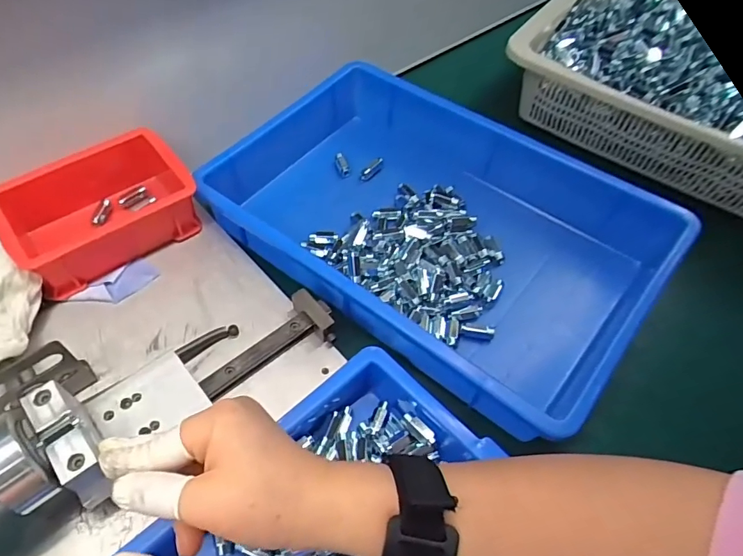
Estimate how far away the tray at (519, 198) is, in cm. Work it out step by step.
Endpoints: (203, 164), (596, 401)
Physical span ≈ 42.4 cm
Apparent span = √((596 - 203)² + (401 - 164)²) = 459 px
Focal length ≈ 480 px
Depth = focal length × physical span / apparent span = 480 × 42.4 / 459 = 44.3 cm
